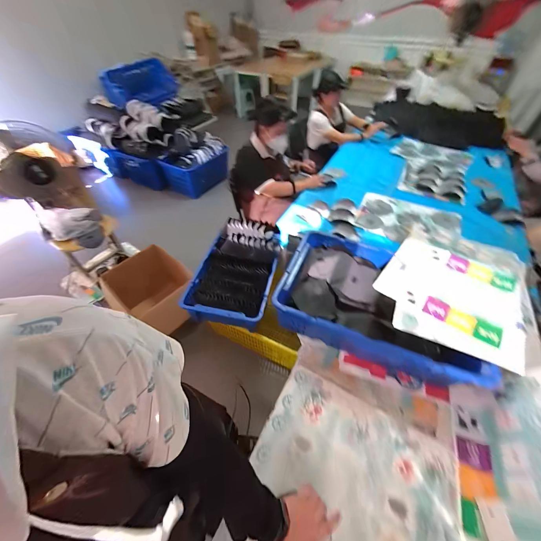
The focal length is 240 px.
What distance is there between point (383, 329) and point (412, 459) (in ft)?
1.161

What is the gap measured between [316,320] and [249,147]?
130.3cm

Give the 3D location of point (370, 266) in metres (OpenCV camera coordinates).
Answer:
(0.398, -0.016, 0.973)

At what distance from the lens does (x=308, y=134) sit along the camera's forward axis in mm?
2368

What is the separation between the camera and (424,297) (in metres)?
0.829

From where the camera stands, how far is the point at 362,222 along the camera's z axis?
1.425 meters

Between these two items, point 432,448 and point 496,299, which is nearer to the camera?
point 432,448

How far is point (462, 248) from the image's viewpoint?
98.3cm

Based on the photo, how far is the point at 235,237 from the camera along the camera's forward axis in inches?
57.19

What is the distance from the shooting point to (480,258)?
0.953 meters

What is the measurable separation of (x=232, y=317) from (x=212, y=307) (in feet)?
0.379

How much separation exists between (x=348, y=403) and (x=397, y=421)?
0.140 meters

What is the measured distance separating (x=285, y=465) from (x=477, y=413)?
2.062 feet

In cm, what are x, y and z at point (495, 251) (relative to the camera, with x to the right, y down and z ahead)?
(91.7, -7.8, 99.4)

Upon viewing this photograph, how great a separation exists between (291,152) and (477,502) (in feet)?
9.053

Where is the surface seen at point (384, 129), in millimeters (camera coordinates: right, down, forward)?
(1001, -1235, 2143)

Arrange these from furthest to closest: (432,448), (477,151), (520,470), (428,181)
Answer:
(477,151), (428,181), (432,448), (520,470)

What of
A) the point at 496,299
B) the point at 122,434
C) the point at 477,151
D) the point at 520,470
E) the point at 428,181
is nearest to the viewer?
the point at 122,434

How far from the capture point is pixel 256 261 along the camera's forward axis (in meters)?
1.454

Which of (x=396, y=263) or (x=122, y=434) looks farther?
(x=396, y=263)

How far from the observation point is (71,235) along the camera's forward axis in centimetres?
148.0

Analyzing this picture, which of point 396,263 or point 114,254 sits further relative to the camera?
point 114,254

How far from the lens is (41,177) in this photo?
4.031 ft
